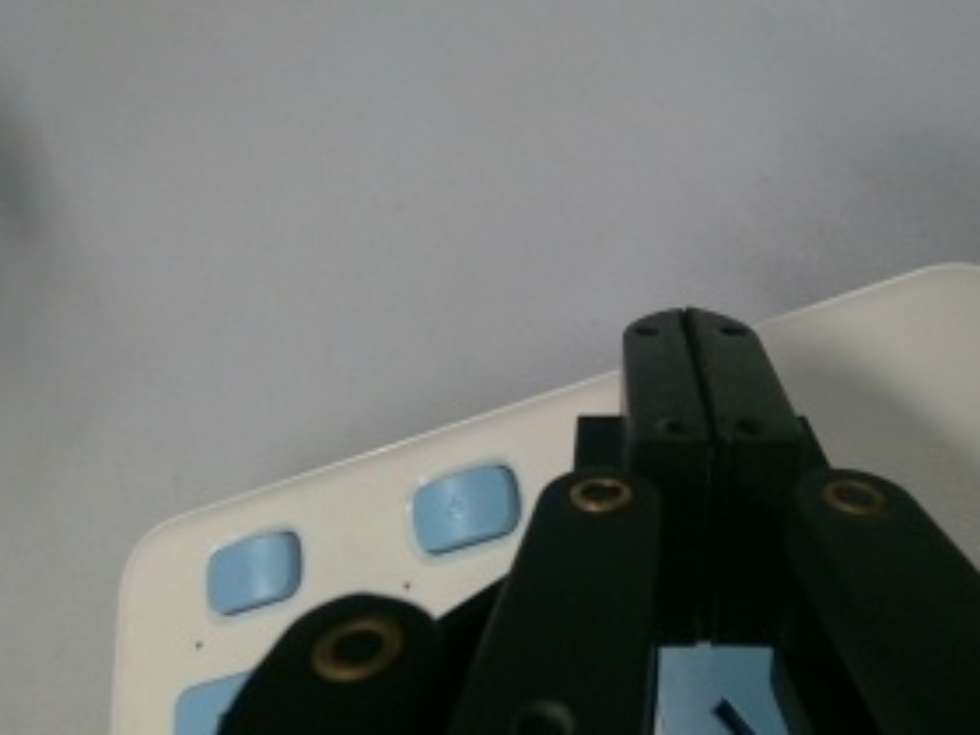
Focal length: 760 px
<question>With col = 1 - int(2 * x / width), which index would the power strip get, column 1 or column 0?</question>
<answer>column 0</answer>
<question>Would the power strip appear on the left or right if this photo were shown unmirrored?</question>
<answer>right</answer>
